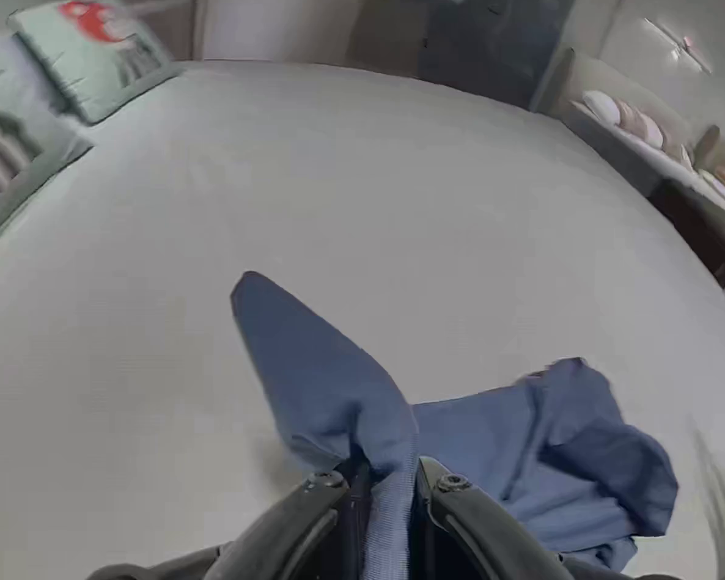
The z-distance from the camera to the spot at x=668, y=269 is 53.0 centimetres.
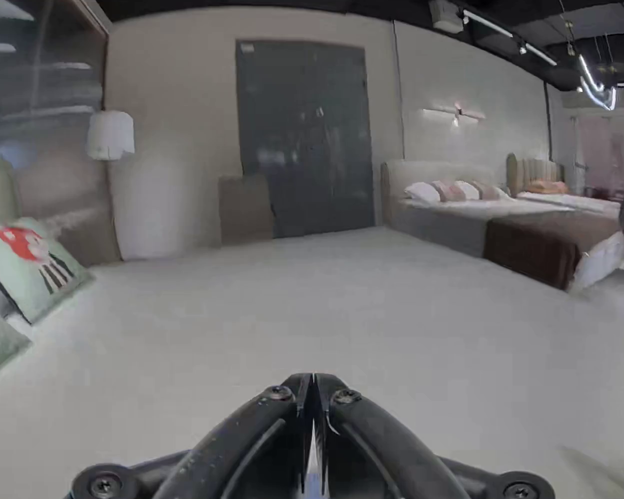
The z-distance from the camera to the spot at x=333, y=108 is 282.8 centimetres.
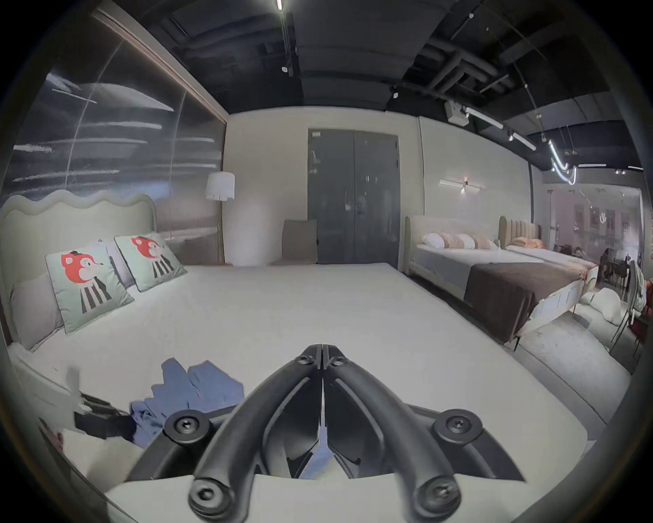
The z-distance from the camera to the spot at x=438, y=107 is 249.8 centimetres.
